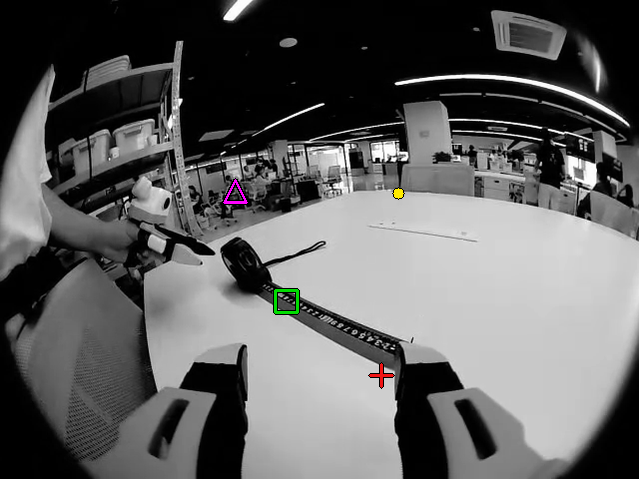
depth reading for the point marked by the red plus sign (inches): 6.5
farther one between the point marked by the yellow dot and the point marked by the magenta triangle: point marked by the magenta triangle
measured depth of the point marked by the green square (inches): 11.1
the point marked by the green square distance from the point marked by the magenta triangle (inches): 215.8
